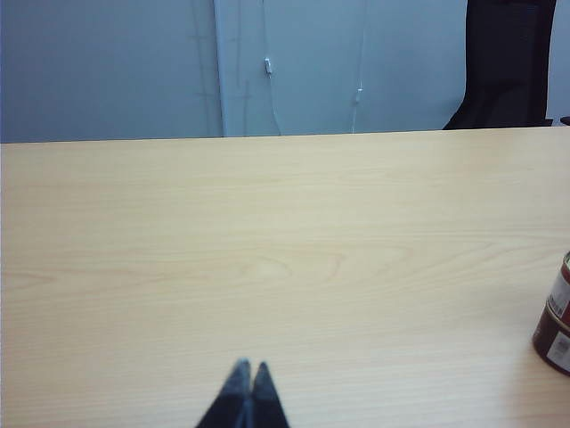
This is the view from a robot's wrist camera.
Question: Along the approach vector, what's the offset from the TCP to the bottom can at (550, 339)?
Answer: 144 millimetres

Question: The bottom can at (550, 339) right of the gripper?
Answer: yes

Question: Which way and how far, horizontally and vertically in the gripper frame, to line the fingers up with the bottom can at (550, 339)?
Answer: right by 189 millimetres, down by 135 millimetres

